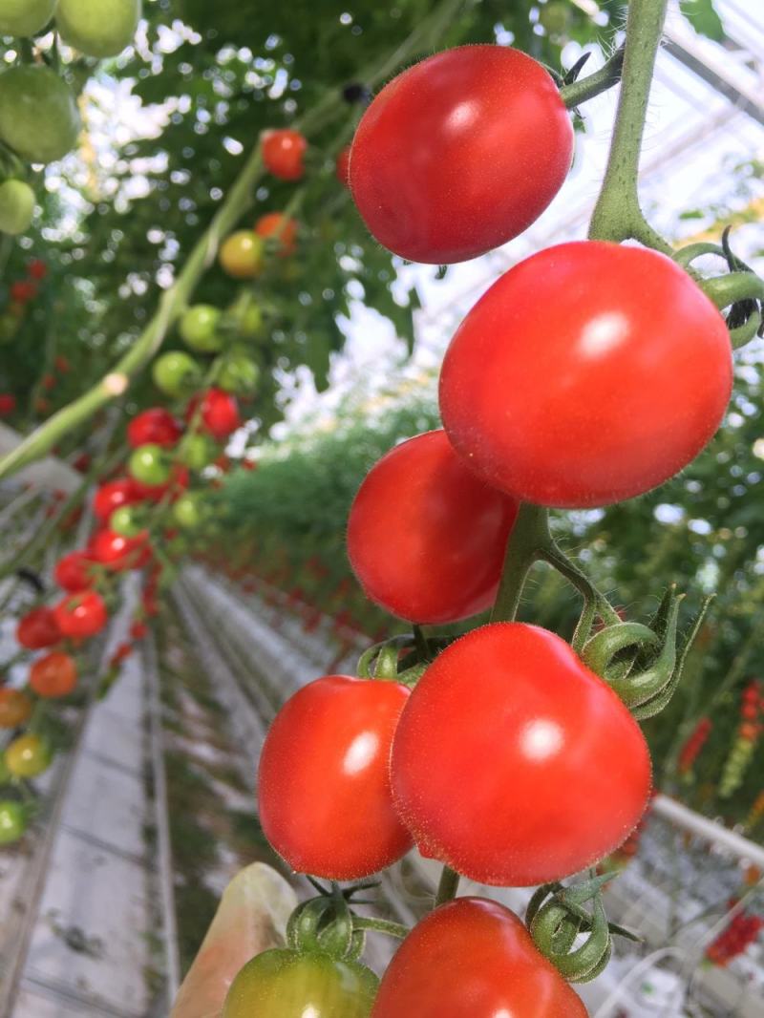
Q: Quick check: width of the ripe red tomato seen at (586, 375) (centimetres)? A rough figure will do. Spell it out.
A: three centimetres
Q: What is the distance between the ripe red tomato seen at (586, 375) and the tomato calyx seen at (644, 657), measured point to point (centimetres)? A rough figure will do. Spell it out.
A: four centimetres
